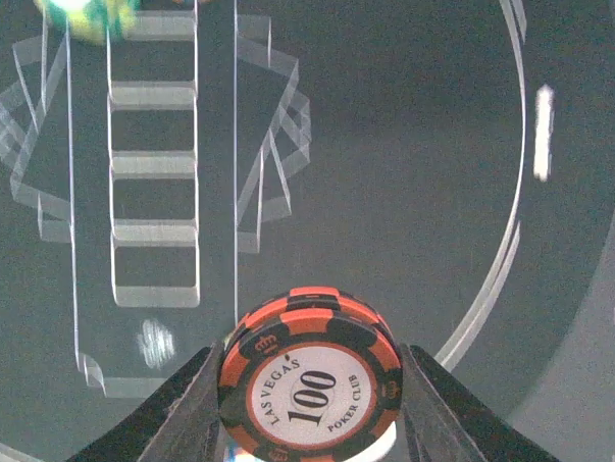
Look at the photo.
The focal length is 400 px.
Would you say the spot at (353, 120) sits under 100 millimetres away from the camera? Return JSON.
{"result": false}

Please tell me the depth of the spot at (123, 12) as seen from the camera. (Unit: mm) Return JSON.
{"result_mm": 194}

What's the z-distance of the spot at (347, 189) from the camera in mm? Return JSON.
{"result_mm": 207}

What's the as-the-crow-flies distance from the spot at (347, 189) to the spot at (476, 105) in mm? Return JSON.
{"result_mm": 79}

depth from camera for the spot at (19, 400)
(Unit: mm) Return JSON.
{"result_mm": 211}

how far away is the spot at (59, 362) from the camera in this shot
(Unit: mm) Return JSON.
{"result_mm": 210}

